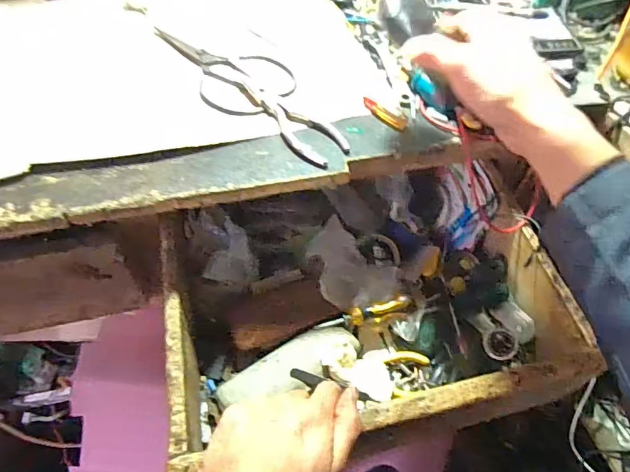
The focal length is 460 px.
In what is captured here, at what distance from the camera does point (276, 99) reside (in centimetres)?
47.4

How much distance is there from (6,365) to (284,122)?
79.4cm

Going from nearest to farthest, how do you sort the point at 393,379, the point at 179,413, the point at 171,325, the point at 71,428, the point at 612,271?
the point at 612,271 < the point at 179,413 < the point at 171,325 < the point at 393,379 < the point at 71,428

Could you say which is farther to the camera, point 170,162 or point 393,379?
point 393,379

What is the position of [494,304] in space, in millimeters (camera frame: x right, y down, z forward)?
(212, 81, 534)

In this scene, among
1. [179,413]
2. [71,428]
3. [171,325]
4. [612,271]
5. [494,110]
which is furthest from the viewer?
[71,428]

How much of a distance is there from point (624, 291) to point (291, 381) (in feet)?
1.000

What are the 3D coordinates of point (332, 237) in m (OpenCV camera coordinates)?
(0.022, 0.002, 0.551)

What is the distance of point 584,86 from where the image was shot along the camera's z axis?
1.501ft

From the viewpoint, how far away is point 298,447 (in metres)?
0.344

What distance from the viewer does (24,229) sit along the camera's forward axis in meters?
0.402

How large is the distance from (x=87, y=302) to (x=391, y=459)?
599mm

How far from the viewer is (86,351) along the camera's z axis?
709mm

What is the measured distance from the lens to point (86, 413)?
0.733 meters

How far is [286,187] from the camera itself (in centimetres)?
43.3

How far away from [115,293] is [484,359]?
1.386ft

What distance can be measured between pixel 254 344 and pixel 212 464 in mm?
153

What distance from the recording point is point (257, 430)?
0.350 metres

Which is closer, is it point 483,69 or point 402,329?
point 483,69

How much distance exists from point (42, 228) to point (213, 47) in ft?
0.888

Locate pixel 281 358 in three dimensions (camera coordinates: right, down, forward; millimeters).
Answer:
(-33, 126, 482)

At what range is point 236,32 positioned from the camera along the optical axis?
55.0 centimetres

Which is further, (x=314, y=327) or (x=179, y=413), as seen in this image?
(x=314, y=327)
